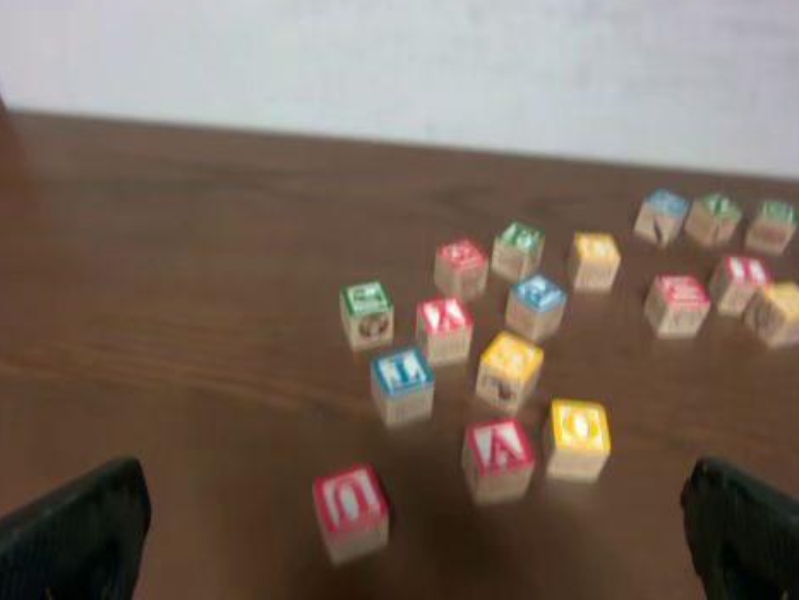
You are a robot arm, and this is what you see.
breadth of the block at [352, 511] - 3 centimetres
